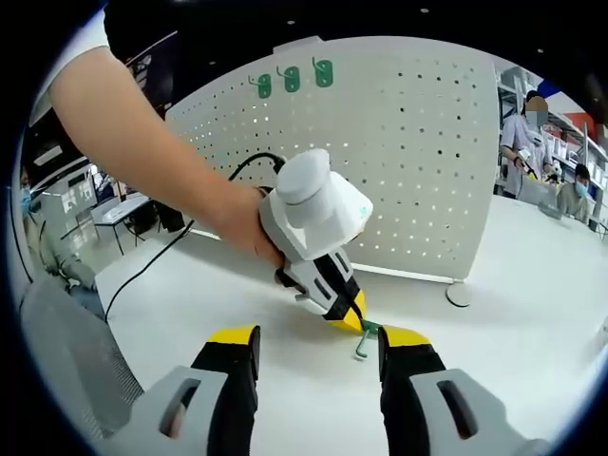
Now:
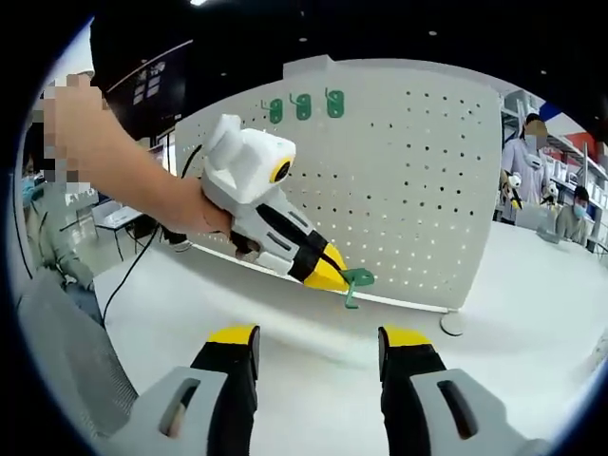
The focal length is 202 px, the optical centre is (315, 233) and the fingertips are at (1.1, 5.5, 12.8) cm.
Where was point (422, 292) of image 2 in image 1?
[425, 261]
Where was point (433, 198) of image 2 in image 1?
[431, 162]
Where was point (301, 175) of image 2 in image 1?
[293, 145]
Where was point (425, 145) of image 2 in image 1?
[419, 109]
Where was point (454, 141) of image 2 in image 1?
[450, 104]
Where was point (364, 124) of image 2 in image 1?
[355, 92]
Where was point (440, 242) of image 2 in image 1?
[441, 208]
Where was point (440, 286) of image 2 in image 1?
[444, 255]
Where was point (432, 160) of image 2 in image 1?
[428, 123]
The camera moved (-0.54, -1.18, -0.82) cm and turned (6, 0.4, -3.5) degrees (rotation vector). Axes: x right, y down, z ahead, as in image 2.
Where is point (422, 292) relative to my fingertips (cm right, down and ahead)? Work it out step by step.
In image 1: (425, 261)
Lens distortion: too large to triangulate
Estimated depth: about 29.1 cm
Right of the camera: about 17.7 cm
Down from the camera: about 9.7 cm
Offset = (right, down, depth) - fingertips = (17.7, 9.7, 29.1) - (1.1, 5.5, 12.8) = (16.6, 4.2, 16.3) cm
Between the fingers? no
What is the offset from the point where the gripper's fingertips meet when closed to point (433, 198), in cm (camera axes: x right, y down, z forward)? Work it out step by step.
In image 1: (431, 162)
Lens distortion: too large to triangulate
Estimated depth: about 23.9 cm
Right of the camera: about 16.2 cm
Down from the camera: about -4.9 cm
Offset = (right, down, depth) - fingertips = (16.2, -4.9, 23.9) - (1.1, 5.5, 12.8) = (15.1, -10.4, 11.1) cm
Between the fingers? no
